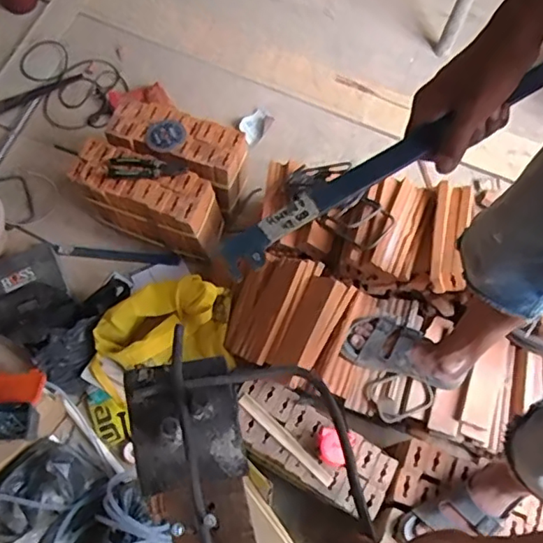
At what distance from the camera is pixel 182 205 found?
128.5 centimetres

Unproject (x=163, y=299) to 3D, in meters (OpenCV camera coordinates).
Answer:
(-0.259, 0.068, 1.303)

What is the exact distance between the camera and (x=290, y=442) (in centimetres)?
109.8

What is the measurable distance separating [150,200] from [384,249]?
547 mm

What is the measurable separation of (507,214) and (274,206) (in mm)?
610

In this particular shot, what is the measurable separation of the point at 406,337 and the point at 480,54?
0.762 metres

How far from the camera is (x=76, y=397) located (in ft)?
4.327

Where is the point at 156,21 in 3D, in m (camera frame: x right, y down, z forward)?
(-0.382, -0.817, 1.831)

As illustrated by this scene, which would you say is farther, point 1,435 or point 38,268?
point 38,268

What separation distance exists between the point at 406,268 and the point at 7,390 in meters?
0.904

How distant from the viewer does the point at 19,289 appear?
1.327 meters

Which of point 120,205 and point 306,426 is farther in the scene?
point 120,205

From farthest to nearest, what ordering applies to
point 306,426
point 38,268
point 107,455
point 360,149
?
point 360,149 → point 38,268 → point 107,455 → point 306,426

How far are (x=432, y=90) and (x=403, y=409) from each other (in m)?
0.822

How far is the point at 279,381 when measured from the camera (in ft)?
3.711

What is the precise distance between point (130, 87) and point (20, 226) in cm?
54.6

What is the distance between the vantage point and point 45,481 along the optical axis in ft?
3.563

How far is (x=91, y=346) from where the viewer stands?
4.310 feet

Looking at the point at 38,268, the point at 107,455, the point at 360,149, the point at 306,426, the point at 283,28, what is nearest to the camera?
the point at 306,426

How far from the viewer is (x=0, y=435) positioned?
1.114m

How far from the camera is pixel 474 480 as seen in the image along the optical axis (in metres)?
1.035

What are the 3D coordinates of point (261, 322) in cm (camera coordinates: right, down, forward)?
(-2.4, 11.0, 117.9)

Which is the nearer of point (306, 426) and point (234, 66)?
point (306, 426)
